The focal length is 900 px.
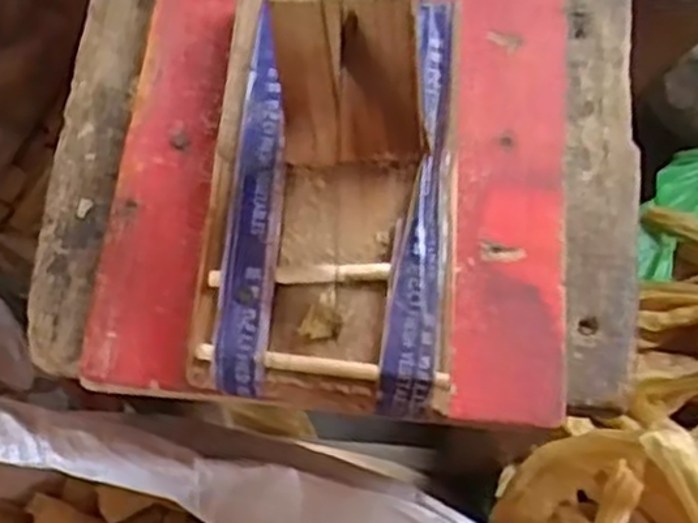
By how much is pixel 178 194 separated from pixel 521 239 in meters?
0.129

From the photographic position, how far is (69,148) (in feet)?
1.164

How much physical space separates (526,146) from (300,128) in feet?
0.308

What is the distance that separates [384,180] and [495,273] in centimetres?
5.2

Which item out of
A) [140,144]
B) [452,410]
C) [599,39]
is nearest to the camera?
[452,410]

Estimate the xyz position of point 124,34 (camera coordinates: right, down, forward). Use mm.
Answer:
(-95, -96, 379)

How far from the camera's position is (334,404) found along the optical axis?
30.2cm

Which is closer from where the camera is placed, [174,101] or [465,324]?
[465,324]

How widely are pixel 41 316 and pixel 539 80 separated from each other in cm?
21.2

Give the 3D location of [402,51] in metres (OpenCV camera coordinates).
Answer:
(0.016, -0.064, 0.275)

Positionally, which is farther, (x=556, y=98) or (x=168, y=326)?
(x=556, y=98)

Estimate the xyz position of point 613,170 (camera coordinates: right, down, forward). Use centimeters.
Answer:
(10.3, -3.5, 35.6)

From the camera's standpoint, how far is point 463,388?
31.0cm

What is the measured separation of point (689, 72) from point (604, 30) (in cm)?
39.6

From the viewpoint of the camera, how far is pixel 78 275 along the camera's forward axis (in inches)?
13.25

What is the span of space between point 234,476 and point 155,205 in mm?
121

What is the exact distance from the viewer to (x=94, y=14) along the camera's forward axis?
382 mm

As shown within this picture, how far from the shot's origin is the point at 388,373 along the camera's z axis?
0.948 feet

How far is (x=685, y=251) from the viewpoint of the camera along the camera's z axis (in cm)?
68.8

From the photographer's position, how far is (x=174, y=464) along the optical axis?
0.367m

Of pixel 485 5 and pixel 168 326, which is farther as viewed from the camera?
pixel 485 5

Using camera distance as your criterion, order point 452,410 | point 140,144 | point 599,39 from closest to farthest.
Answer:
point 452,410, point 140,144, point 599,39

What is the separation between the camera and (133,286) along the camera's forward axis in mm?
324
